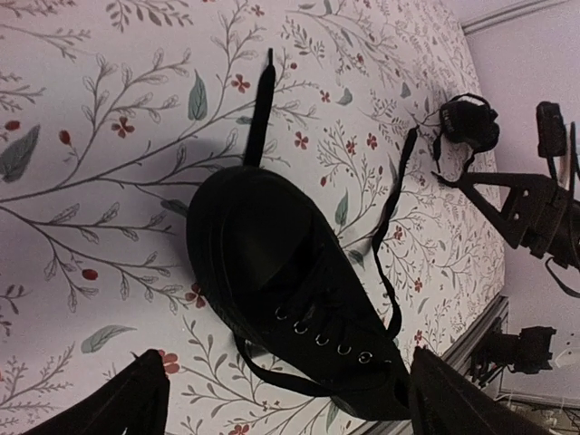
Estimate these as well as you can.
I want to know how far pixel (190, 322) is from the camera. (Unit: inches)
about 6.4 inches
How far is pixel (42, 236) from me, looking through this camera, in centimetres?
about 11.8 centimetres
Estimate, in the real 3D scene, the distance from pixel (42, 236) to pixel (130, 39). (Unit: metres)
about 0.123 metres
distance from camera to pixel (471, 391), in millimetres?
about 62 millimetres
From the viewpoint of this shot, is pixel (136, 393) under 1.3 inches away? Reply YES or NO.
NO
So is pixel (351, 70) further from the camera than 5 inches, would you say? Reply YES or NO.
YES
